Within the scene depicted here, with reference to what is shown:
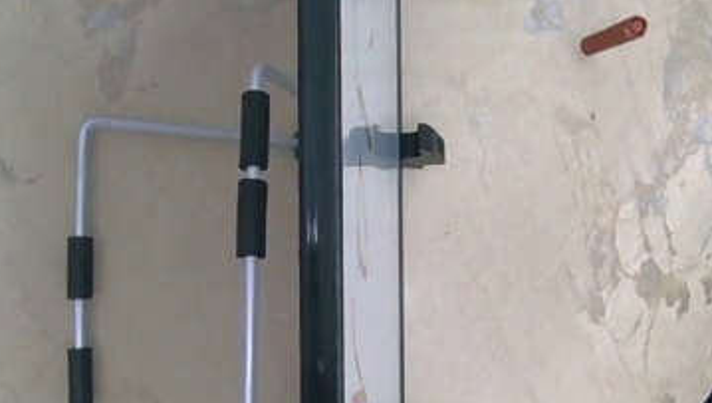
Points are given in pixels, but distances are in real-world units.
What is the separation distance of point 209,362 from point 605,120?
27.6 cm

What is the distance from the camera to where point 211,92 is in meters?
0.398

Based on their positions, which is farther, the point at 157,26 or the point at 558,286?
the point at 558,286

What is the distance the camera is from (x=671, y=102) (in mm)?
535

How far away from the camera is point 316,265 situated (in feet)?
0.378

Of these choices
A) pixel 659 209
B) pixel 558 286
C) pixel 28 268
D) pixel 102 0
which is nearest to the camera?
pixel 28 268

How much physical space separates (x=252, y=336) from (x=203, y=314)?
0.024 metres

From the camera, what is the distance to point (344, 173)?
0.120 metres

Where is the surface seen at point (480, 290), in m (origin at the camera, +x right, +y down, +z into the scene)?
(0.067, 0.048, 0.453)

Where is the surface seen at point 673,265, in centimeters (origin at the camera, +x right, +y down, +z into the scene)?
(19.6, 4.0, 52.0)

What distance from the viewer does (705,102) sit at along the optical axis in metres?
0.549

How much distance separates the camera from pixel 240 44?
1.339 feet

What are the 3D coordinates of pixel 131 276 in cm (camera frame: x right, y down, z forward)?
(-9.7, 3.3, 37.0)

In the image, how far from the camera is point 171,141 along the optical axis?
1.269 ft

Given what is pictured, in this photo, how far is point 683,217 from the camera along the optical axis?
529mm

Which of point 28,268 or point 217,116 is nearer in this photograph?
point 28,268

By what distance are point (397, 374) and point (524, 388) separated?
0.264ft

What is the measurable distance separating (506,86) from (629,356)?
17.5cm

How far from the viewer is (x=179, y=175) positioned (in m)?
0.386

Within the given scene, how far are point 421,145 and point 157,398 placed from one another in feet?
0.558

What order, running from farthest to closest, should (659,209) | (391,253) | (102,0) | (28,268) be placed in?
(659,209)
(391,253)
(102,0)
(28,268)

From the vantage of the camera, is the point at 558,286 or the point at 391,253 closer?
the point at 391,253

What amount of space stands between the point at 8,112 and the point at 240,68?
10.4cm
